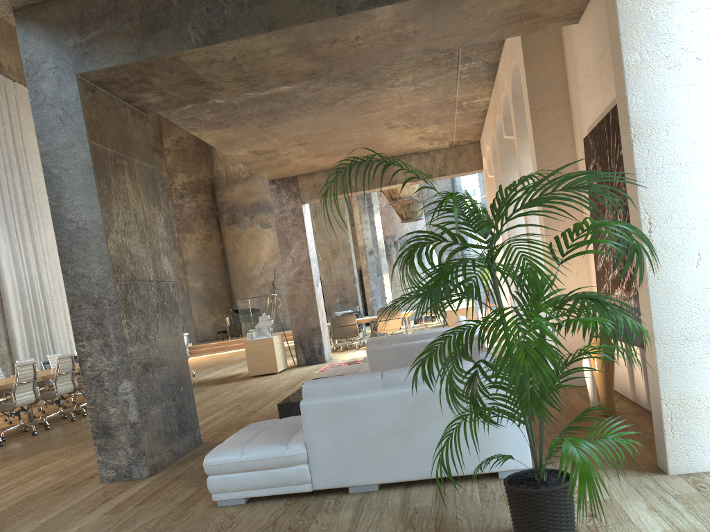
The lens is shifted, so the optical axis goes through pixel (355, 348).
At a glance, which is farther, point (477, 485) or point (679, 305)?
point (477, 485)

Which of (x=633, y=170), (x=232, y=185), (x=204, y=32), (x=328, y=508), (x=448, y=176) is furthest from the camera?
(x=232, y=185)

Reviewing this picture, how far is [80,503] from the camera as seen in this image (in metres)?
4.53

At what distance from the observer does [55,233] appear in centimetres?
494

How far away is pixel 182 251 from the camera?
27062 mm

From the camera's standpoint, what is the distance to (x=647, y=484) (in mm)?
3224

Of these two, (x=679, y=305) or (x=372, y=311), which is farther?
(x=372, y=311)

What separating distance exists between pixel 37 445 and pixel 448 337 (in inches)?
265

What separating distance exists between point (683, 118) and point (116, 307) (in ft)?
13.5

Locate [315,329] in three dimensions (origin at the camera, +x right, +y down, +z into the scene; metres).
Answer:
(-0.81, -0.39, 12.57)

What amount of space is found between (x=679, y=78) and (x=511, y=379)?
205 centimetres

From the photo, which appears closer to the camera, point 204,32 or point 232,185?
point 204,32

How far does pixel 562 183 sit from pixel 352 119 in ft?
23.6

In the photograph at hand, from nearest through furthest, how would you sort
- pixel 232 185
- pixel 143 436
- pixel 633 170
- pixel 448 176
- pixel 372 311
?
pixel 633 170
pixel 143 436
pixel 448 176
pixel 372 311
pixel 232 185

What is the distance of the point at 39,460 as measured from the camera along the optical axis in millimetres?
6541

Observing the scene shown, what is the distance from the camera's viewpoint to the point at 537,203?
2605 millimetres

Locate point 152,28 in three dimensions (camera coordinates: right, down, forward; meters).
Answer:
(-1.55, -2.45, 4.66)

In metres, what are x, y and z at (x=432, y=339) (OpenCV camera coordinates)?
(0.88, -0.11, 6.96)

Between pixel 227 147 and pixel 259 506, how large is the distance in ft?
23.7

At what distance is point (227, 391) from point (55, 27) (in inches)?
249

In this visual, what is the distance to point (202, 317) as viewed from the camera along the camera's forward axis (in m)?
27.4

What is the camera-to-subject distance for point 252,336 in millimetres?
22324

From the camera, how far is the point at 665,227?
3192mm
